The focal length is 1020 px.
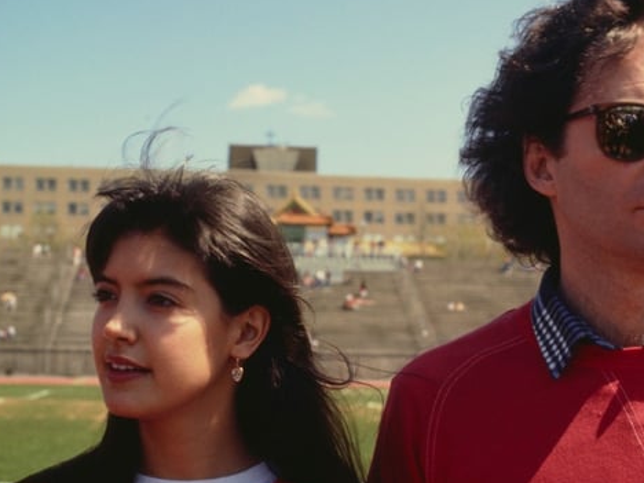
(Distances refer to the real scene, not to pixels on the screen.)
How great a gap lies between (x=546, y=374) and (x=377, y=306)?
154ft

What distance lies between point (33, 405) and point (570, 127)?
70.3 feet

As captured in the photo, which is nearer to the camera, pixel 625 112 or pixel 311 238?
pixel 625 112

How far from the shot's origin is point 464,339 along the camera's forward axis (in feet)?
9.16

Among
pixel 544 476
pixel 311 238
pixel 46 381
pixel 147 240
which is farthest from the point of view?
pixel 311 238

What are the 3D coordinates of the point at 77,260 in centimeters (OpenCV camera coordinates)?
(-1282, 102, 5491)

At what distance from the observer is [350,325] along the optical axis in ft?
150

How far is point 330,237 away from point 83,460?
71.1 m

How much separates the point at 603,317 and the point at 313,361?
1051mm

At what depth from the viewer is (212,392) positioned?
2947mm

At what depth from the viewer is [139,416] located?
274 centimetres

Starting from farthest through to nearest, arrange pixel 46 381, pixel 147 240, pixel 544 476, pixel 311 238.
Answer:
pixel 311 238 → pixel 46 381 → pixel 147 240 → pixel 544 476

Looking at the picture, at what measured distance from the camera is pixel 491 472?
2426 millimetres

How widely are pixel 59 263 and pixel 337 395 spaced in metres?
53.2

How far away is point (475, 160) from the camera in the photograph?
3.24 meters

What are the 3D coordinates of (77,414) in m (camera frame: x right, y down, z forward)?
(-4.74, 3.38, 20.25)

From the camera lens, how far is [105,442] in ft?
9.62

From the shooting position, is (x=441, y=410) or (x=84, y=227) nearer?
(x=441, y=410)

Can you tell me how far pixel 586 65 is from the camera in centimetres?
264

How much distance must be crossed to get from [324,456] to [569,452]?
0.90m

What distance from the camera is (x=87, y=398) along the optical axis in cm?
2480

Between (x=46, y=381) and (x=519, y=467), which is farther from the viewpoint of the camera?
(x=46, y=381)

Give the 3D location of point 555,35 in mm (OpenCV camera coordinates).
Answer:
(633, -561, 2750)
